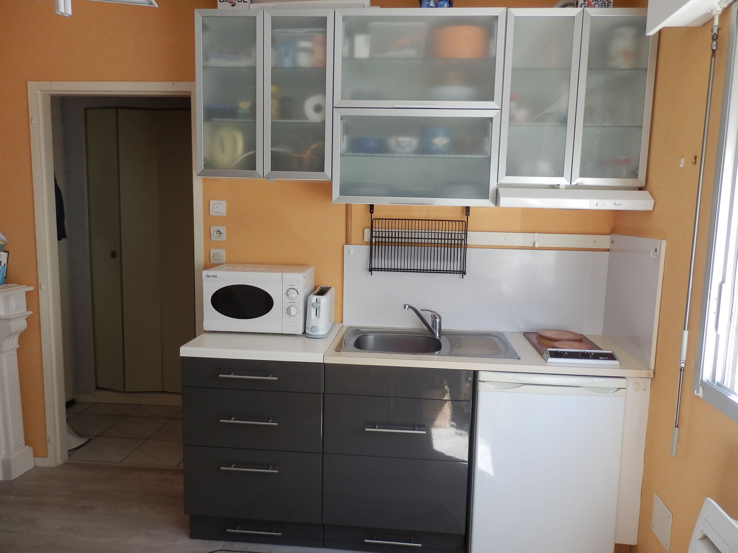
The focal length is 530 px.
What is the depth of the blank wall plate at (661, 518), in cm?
197.6
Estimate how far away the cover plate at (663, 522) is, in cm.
197.6
